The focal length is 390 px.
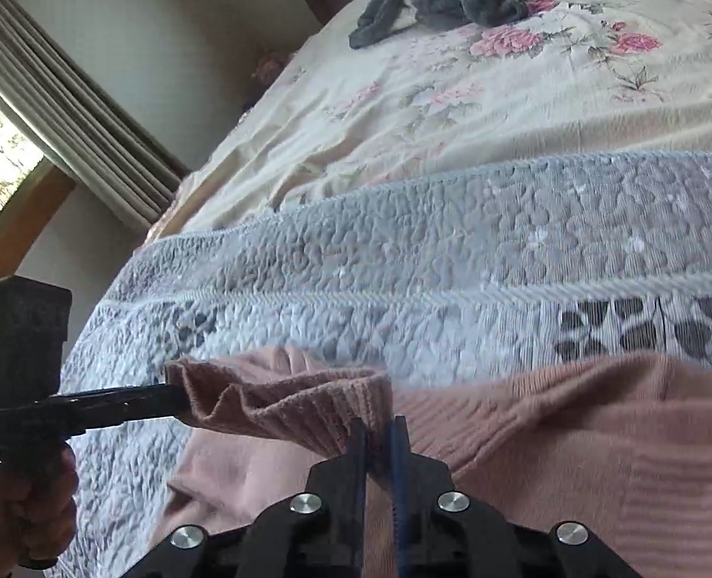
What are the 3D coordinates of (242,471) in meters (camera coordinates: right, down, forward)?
(-0.104, 0.160, 0.302)

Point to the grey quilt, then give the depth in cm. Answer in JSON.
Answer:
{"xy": [502, 253], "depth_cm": 32.3}

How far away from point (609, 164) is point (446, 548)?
357mm

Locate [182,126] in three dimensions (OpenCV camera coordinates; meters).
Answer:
(-0.767, -0.734, 1.469)

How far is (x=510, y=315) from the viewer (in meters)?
0.278

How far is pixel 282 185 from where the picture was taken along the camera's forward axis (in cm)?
59.2

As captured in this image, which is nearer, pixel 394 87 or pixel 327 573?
pixel 327 573

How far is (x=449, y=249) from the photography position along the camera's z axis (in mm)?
366

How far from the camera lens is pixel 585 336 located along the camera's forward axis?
0.226 meters

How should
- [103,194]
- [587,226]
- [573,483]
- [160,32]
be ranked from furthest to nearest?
1. [160,32]
2. [103,194]
3. [587,226]
4. [573,483]

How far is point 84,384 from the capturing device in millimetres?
611

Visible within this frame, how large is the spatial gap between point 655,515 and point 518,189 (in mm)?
309

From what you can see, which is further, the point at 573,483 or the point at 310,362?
the point at 310,362

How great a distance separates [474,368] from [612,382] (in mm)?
108

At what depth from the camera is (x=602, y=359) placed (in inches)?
7.48

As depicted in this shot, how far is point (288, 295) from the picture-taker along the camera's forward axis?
0.447 meters

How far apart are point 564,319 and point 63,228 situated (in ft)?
5.113

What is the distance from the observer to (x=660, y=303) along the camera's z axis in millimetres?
198
